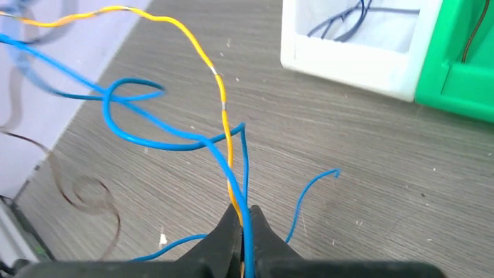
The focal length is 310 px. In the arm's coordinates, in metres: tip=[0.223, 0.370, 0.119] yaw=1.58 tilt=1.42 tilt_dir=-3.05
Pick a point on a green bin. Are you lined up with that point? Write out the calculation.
Green bin: at (482, 89)
Spot straight below the gripper: (311, 259)
Gap right in the picture: about 0.127 m
Gap up in the picture: about 0.073 m
Picture right, in the arm's axes = (cos(yaw), sin(yaw)) = (cos(1.58), sin(1.58)) = (-0.009, 1.000)
Picture up, in the arm's axes = (-sin(yaw), cos(yaw)) = (-1.000, -0.009)
Move = gap right * picture right + gap up * picture up = 0.127 * (-0.009, 1.000) + 0.073 * (-1.000, -0.009) = (-0.074, 0.126) m
New position = tip + move = (0.223, 0.370) + (-0.074, 0.126) = (0.149, 0.496) m
Distance to move = sqrt((-0.074)^2 + 0.126^2) = 0.146 m
Lined up (within 0.02 m)? 0.146 >= 0.02, so no
